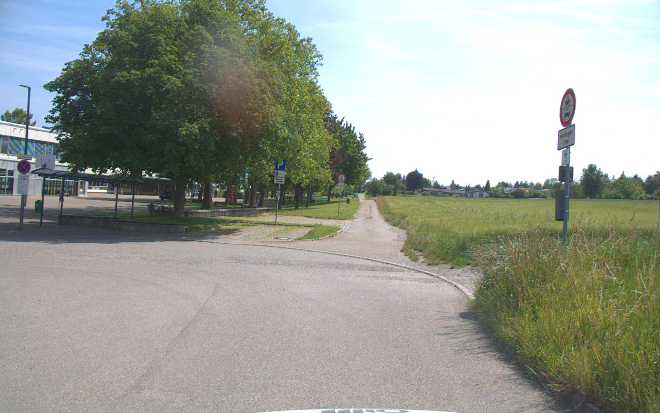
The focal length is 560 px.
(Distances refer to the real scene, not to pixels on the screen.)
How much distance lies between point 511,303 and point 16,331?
5.93 metres

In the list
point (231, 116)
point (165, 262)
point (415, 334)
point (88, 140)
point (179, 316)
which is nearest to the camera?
point (415, 334)

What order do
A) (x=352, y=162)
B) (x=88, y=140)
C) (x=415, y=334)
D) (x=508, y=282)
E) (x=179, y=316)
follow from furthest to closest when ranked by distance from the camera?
(x=352, y=162) > (x=88, y=140) > (x=179, y=316) > (x=508, y=282) > (x=415, y=334)

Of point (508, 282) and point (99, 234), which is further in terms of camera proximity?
point (99, 234)

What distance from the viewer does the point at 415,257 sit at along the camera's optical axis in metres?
16.2

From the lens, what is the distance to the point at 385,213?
52448mm

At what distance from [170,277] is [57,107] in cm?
1924

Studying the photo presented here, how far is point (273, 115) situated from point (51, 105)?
430 inches

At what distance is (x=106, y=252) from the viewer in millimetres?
17605

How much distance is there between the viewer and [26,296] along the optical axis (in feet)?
30.3

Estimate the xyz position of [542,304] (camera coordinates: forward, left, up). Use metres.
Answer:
(5.88, -2.19, -1.02)

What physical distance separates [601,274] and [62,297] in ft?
26.5

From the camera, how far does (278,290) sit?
33.2 feet

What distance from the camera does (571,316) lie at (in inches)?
205

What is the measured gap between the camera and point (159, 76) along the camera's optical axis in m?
23.4

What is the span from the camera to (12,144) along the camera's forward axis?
66.6 metres

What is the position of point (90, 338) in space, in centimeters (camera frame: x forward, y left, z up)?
(635, 280, -147)

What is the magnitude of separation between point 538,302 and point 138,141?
2128 cm

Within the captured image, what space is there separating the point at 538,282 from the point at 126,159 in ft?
71.0

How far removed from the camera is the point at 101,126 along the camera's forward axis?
2376 centimetres

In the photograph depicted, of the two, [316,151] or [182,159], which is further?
[316,151]

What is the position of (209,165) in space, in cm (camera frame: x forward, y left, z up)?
(2614, 595, 168)
